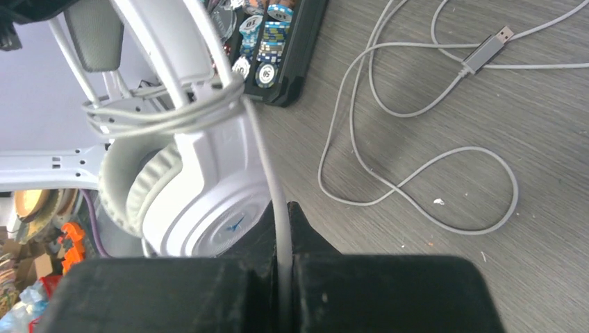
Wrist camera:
Looking from the bottom of the picture upward, is the earcup @ (121, 166) seen earlier than the USB plug @ (490, 48)?
Answer: yes
Which side of the photo, top or bottom, should a crop start from so that the USB plug @ (490, 48) disappears before the earcup @ (121, 166)?
Answer: top
After a 180-degree roll of the camera about its lens axis, is the earcup @ (121, 166) pictured to the left or right of the USB plug @ (490, 48)?
Answer: right
Moving the USB plug @ (490, 48) the least distance sideways to touch a side border, which border, left or right, would it touch?
Answer: right
Which way, left or right, would I slide the gripper in a photo edit to move it away from the earcup @ (121, 166)?
Answer: right
